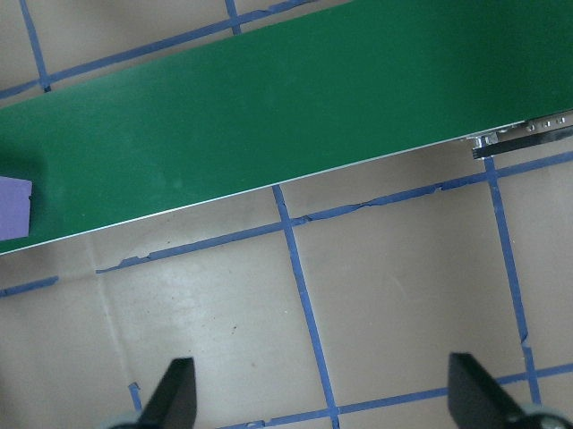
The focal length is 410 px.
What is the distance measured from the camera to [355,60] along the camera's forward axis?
398 mm

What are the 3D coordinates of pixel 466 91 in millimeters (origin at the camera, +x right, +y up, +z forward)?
(167, 116, 392)

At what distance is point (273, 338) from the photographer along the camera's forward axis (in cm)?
51.9

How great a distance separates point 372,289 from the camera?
0.495 metres

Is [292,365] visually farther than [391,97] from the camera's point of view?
Yes

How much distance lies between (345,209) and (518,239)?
0.198 m

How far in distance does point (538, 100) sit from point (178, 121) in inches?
13.78

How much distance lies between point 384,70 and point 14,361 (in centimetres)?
60.9

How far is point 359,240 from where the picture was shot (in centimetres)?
49.1

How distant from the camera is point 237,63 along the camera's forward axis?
1.350ft

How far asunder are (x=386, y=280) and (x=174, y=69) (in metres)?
0.332

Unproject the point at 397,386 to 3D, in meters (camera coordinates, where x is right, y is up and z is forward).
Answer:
(0.132, -0.211, 0.506)

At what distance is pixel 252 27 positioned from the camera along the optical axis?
1.557 feet

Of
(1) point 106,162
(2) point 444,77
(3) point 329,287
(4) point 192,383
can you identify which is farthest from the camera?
(3) point 329,287

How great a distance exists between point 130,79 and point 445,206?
36.9cm

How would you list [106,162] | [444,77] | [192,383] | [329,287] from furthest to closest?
[329,287], [106,162], [444,77], [192,383]

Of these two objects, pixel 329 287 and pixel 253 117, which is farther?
pixel 329 287

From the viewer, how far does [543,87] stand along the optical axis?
15.17 inches

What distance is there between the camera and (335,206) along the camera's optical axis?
489mm

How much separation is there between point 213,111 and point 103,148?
127 mm

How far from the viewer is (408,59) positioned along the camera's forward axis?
393 millimetres

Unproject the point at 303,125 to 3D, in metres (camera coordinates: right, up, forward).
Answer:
(0.013, 0.088, 0.412)

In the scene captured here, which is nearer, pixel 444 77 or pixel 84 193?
pixel 444 77
